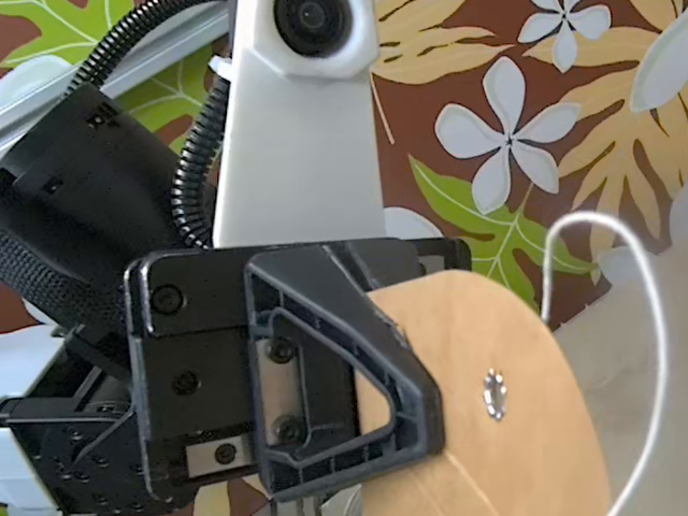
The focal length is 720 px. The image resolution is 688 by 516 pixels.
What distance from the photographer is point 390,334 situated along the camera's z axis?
179 millimetres

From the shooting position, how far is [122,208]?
0.286 meters

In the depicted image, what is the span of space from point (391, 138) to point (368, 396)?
551 millimetres

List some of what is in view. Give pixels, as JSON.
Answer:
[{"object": "loose white string", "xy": [663, 361]}]

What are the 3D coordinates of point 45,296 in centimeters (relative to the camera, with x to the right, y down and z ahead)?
(-9.1, 1.3, 29.0)

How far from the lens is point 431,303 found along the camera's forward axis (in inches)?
6.22

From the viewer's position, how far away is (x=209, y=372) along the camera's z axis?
9.30 inches

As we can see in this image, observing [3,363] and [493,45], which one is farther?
[493,45]

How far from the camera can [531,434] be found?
0.116m

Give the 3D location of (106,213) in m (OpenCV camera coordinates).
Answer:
(-0.072, -0.013, 0.286)

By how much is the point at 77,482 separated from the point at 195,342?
130 mm

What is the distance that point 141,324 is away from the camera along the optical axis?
231mm

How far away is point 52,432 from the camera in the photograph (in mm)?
326

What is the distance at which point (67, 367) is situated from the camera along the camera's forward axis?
13.53 inches

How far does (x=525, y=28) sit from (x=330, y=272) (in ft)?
1.854

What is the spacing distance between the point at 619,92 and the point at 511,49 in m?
0.132
